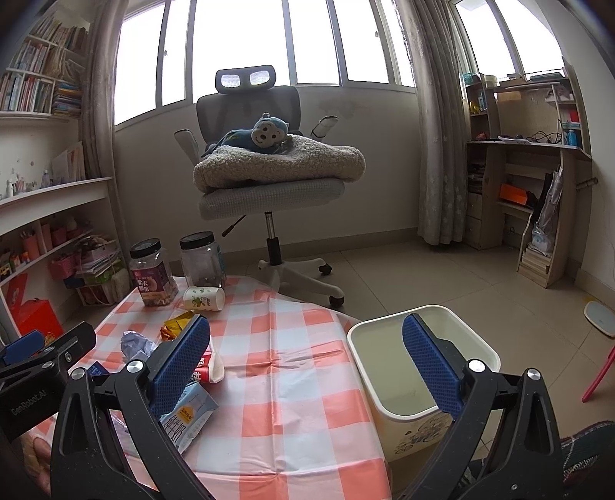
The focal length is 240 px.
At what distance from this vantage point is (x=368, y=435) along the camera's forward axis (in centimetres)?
21.2

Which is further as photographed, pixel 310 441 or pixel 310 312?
pixel 310 312

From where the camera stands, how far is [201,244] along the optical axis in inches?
21.02

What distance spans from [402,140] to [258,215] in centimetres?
107.5

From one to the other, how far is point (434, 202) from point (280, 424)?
1.378 meters

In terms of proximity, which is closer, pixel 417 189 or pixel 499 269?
pixel 499 269

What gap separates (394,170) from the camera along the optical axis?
4.686 feet

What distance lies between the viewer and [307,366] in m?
0.339

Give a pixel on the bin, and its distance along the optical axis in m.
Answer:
(389, 365), 0.450 m

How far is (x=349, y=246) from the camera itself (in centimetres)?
153.8

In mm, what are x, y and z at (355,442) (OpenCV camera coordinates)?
(55, 222, 206)

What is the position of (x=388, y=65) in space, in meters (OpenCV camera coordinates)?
(0.559, -1.285, 1.198)

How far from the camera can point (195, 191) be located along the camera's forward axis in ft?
4.216

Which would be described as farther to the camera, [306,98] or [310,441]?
[306,98]

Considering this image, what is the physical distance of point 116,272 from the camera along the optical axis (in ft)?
3.602

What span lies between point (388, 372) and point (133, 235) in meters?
1.612

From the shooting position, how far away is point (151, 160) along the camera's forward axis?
1164mm

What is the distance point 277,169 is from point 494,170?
141.0 centimetres
